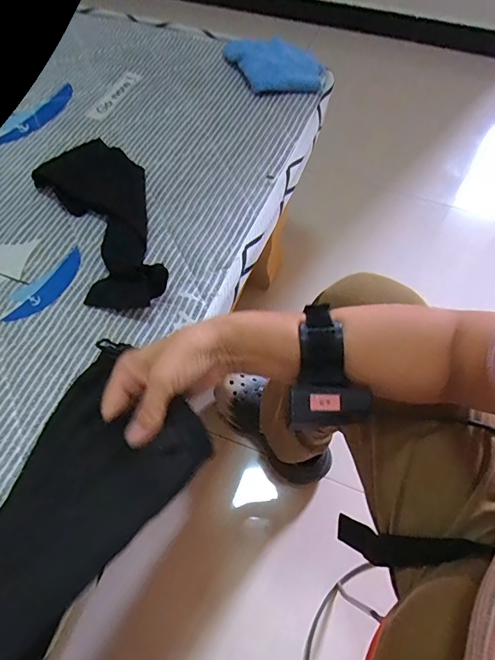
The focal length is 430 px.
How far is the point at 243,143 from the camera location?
621 millimetres

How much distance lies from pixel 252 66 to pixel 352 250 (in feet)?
3.535

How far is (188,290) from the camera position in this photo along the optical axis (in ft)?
1.599

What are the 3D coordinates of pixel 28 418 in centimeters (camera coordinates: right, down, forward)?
(-21.5, 8.7, 42.5)

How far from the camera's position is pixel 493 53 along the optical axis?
6.063 ft

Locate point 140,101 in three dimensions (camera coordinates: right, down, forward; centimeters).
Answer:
(-16.8, -35.8, 67.7)

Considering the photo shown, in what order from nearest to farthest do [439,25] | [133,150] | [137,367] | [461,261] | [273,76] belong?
[137,367] → [133,150] → [273,76] → [461,261] → [439,25]

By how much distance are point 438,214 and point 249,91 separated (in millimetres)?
858

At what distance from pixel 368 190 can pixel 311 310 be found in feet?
3.961

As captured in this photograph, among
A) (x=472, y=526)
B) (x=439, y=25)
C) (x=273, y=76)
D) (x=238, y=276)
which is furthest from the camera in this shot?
(x=439, y=25)

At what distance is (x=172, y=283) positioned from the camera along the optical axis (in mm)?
493

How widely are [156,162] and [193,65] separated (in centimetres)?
25.0

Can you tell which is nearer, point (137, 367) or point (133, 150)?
point (137, 367)

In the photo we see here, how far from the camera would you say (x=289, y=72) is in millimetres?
694

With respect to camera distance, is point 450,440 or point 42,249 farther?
point 42,249

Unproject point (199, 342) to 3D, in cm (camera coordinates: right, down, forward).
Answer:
(-3.8, 1.0, 33.7)

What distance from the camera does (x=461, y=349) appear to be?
0.348m

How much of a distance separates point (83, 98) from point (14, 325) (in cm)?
43.7

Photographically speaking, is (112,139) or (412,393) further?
(112,139)

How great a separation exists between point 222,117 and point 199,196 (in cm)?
17.8

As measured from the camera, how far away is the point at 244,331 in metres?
0.351

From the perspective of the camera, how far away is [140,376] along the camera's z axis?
344 millimetres

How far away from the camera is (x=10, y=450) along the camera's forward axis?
0.410m
